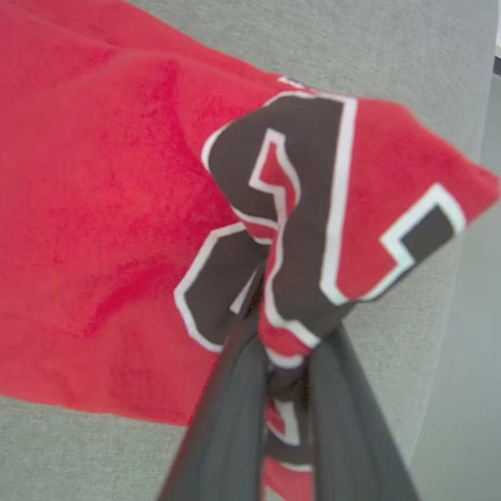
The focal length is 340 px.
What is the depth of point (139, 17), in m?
0.156
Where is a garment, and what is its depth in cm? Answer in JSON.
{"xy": [14, 209], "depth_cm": 14.7}
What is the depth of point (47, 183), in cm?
15.0
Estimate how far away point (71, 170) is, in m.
0.152
